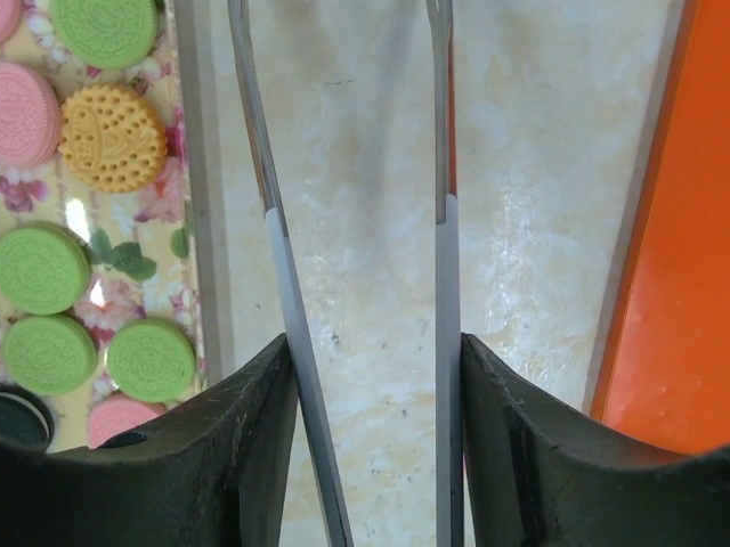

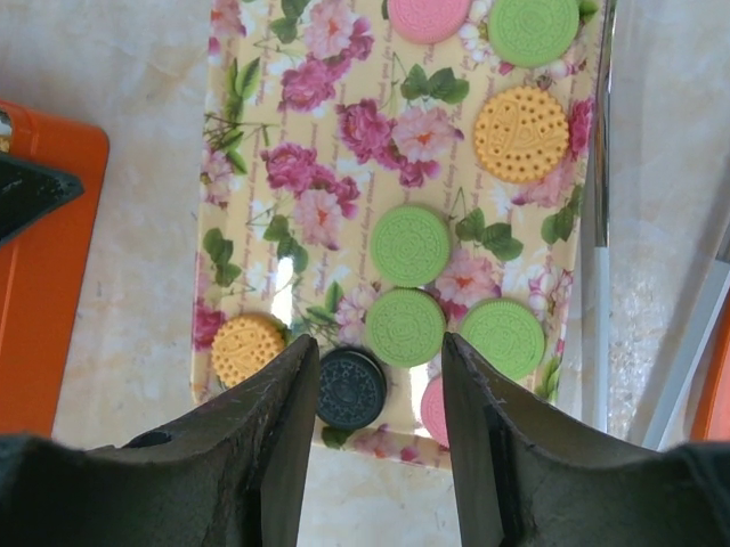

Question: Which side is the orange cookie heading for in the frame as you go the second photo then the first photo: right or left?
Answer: left

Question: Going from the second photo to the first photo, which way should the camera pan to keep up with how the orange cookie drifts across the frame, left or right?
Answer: left

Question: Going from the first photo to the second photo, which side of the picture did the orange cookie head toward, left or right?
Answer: right

